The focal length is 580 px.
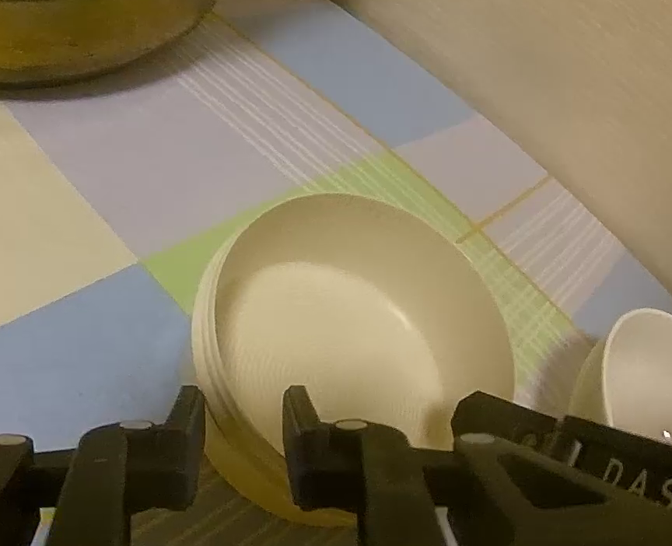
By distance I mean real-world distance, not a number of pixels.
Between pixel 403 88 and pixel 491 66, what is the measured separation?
76 mm

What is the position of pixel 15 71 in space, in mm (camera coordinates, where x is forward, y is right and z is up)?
(240, -154, 100)

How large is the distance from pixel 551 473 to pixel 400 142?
0.969 feet

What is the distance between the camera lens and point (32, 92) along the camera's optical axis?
0.871 feet

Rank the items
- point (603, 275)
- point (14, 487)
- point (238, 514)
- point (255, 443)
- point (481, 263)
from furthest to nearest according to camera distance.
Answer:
1. point (603, 275)
2. point (481, 263)
3. point (238, 514)
4. point (255, 443)
5. point (14, 487)

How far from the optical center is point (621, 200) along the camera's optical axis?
39.5 cm

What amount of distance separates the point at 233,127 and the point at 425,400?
180mm

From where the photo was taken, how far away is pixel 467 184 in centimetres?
36.0

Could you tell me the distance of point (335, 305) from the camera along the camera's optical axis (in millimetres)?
228

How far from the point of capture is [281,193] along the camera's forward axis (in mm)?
290

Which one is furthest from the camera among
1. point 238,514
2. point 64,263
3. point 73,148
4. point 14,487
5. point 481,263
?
point 481,263

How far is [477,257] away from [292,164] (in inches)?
4.54

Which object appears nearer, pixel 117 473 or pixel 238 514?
pixel 117 473

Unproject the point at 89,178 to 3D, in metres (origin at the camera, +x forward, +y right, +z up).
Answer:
(0.248, -0.113, 0.044)

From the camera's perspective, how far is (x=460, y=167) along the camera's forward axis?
369 mm

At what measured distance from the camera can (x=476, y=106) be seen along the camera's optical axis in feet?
1.429

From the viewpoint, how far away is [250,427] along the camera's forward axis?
15.6 cm

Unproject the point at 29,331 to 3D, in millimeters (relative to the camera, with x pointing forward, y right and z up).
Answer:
(195, -114, -23)

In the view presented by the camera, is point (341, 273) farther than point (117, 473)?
Yes

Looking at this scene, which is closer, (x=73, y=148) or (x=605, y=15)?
(x=73, y=148)

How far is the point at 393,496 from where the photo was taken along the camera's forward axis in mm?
81

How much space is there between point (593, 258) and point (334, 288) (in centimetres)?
22.9

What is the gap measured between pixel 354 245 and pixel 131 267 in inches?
3.63
